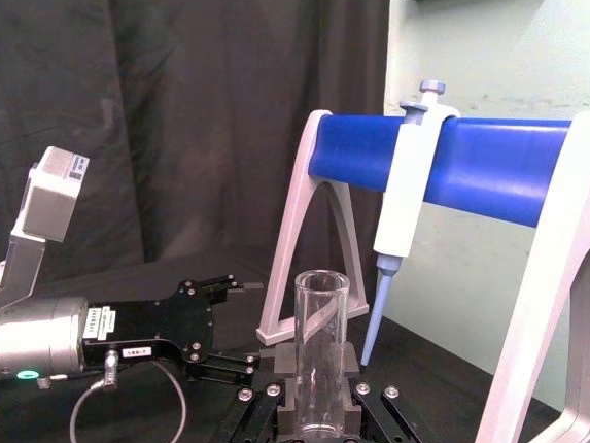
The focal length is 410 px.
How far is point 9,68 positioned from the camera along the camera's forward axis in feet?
1.838

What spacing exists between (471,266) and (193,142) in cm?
57.6

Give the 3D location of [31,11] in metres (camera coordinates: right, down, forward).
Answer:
(-0.368, -0.293, 0.553)

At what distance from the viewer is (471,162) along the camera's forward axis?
30.3cm

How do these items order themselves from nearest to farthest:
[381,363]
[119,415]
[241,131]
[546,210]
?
[546,210] → [119,415] → [381,363] → [241,131]

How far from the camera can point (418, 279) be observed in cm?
89.5

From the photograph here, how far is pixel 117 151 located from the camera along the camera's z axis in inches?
26.29

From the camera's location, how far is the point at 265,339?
0.502 meters

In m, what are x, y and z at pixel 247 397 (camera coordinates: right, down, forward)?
(-0.016, 0.059, 0.135)

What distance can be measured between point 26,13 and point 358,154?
511 millimetres

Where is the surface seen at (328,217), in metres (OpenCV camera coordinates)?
(0.075, -0.008, 0.902)

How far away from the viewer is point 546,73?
2.031 feet

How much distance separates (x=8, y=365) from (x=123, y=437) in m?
0.130

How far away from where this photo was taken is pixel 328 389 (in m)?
0.136

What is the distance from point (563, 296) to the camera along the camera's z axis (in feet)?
0.818

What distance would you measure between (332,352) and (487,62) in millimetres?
706

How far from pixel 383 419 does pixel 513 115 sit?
0.677 metres

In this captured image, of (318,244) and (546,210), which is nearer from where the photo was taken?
(546,210)

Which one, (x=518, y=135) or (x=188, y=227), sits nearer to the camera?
(x=518, y=135)

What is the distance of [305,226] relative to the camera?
89.0cm

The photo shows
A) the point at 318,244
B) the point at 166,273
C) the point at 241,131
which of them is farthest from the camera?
the point at 318,244

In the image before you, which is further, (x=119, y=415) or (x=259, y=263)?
(x=259, y=263)

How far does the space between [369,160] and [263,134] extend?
1.413ft
